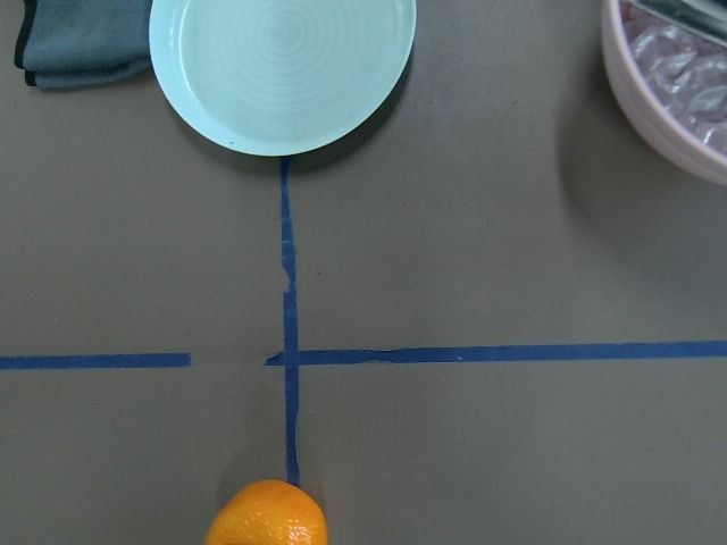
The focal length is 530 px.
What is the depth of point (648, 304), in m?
0.333
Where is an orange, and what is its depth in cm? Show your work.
Position in the image: (270, 511)
Endpoints: (219, 512), (322, 512)
Apparent size = 322 - 219 = 103 px
Actual size ~ 6.2 cm
Distance from the camera = focal length * actual size / apparent size = 530 * 6.2 / 103 = 31.9 cm
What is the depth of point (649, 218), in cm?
33.6
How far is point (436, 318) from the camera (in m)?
0.350
